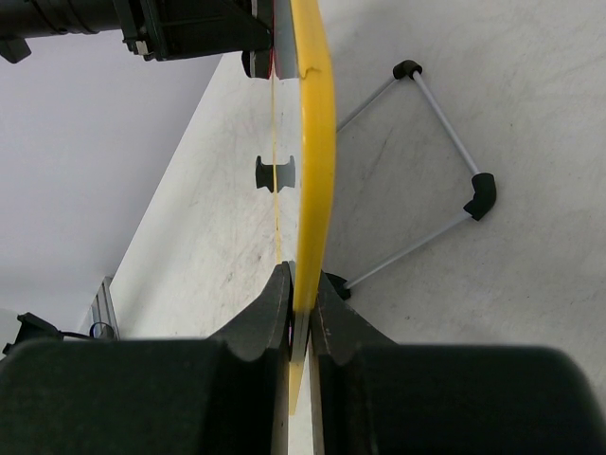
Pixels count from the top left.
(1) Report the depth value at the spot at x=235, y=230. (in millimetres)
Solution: The spot at x=235, y=230 sits about 415 millimetres away.
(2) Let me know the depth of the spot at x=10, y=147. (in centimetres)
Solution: Maybe 66.5 centimetres.
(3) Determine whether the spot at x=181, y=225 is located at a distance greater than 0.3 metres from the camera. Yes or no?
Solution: yes
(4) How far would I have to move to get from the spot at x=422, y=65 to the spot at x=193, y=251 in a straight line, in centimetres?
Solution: Around 34.9 centimetres.
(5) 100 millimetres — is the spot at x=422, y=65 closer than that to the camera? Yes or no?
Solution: no
